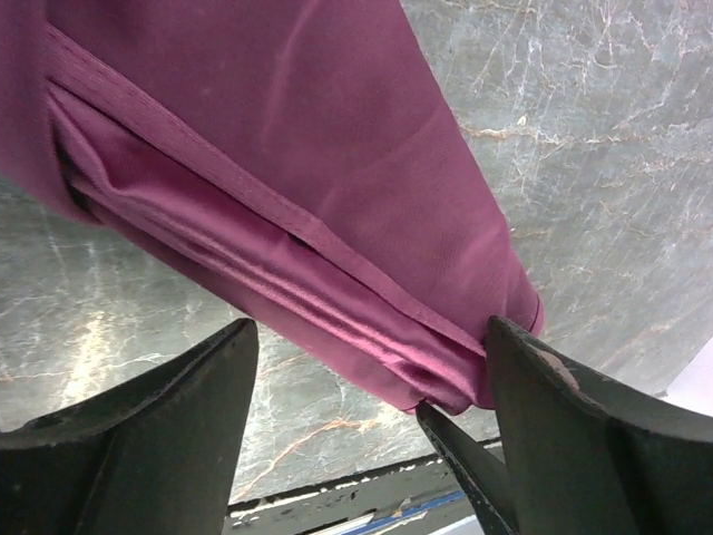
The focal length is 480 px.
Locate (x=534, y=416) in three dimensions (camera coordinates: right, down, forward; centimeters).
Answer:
(3.1, 2.6, 8.4)

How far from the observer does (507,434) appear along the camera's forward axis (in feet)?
0.332

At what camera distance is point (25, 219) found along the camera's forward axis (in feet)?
0.369

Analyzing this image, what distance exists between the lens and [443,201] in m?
0.167

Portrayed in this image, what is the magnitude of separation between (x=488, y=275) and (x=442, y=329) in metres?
0.032

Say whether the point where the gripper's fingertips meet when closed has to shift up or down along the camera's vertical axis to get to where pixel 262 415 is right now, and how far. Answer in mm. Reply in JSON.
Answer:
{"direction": "down", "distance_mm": 43}

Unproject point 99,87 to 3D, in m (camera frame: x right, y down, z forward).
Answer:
(-0.051, -0.035, 0.096)

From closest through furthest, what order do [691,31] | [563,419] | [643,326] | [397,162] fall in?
[563,419] → [397,162] → [691,31] → [643,326]

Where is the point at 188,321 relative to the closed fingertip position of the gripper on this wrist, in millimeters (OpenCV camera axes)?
(-57, -2, 5)

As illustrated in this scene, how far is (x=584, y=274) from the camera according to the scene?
29.2 centimetres

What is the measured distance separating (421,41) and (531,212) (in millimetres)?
111

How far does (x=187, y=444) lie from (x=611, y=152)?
0.227 m

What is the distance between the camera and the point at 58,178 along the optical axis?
99 millimetres

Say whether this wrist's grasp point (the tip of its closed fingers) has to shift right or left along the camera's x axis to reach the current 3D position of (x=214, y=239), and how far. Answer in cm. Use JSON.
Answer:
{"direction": "left", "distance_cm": 3.8}

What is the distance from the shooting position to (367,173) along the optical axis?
0.144m

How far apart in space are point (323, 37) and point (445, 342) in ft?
0.390

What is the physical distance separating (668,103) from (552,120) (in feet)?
0.287

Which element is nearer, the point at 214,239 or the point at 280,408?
the point at 214,239

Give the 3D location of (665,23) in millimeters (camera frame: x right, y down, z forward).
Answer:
(127, -100, 191)

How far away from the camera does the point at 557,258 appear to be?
260 millimetres

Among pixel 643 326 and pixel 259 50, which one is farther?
pixel 643 326

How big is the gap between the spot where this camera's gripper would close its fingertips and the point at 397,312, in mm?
24

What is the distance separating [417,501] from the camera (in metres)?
0.366

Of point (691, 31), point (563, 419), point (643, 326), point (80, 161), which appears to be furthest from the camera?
point (643, 326)

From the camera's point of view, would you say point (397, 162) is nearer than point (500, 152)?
Yes

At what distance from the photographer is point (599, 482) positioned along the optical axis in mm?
60

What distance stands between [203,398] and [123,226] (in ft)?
0.161
